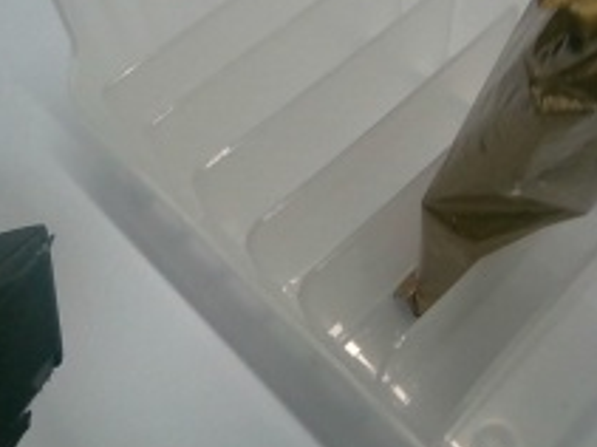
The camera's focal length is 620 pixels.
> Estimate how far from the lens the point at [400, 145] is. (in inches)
8.1 inches
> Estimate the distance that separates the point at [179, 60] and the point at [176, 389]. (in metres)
0.120 metres
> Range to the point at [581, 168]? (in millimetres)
118 millimetres
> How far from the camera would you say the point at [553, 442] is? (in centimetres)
20.4 centimetres
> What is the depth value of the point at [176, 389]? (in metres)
0.224 metres
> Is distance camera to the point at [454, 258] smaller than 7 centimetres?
no
